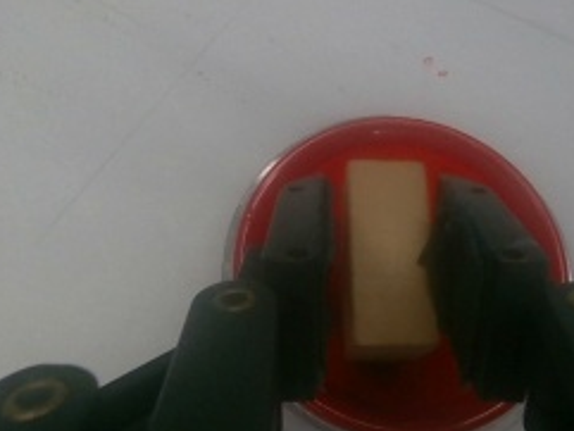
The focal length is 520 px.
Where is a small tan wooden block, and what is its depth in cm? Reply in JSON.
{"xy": [391, 334], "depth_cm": 8.3}
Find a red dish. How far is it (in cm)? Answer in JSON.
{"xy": [398, 401], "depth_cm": 10.4}
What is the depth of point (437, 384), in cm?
10.6
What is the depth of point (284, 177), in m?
0.12
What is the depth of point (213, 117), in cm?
14.7
